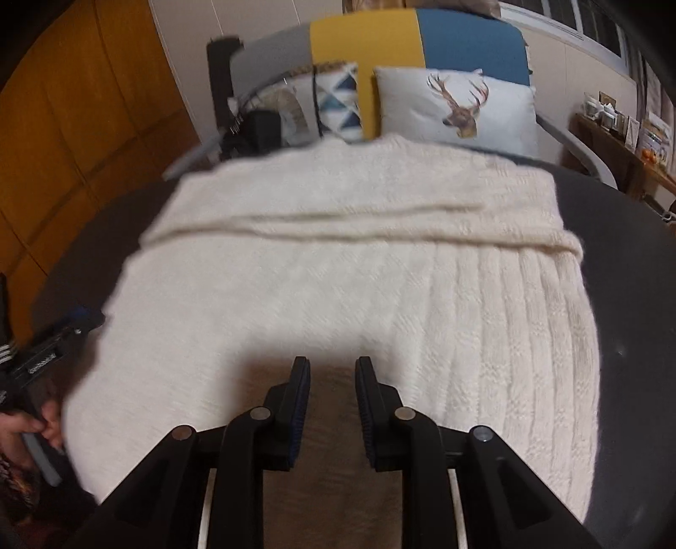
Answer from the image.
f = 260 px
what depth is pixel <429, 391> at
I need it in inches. 4.5
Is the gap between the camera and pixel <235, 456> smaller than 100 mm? yes
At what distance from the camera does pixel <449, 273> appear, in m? 0.157
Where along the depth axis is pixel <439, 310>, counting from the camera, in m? 0.141
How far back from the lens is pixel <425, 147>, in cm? 25.7
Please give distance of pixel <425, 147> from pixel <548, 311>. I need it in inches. 9.0
